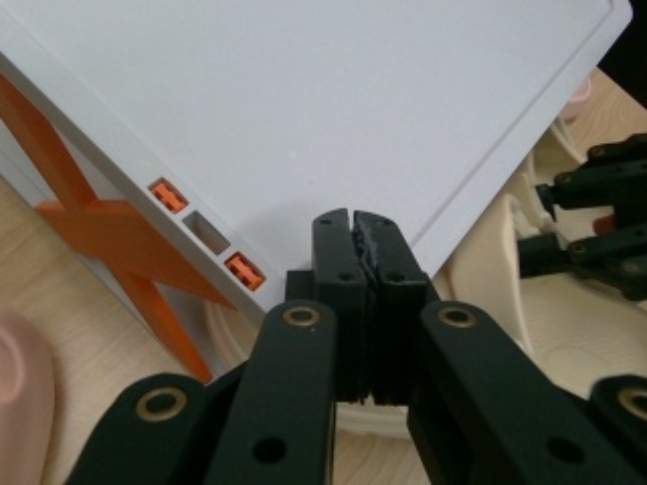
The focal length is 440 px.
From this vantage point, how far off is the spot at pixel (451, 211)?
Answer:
5.0 inches
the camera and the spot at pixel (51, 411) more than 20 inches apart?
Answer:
no
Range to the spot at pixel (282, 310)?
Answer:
2.9 inches
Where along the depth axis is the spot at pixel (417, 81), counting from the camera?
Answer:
5.7 inches
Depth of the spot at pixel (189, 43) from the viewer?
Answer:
4.8 inches
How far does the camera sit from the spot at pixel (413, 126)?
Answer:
5.4 inches
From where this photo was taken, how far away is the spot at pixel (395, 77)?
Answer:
5.6 inches
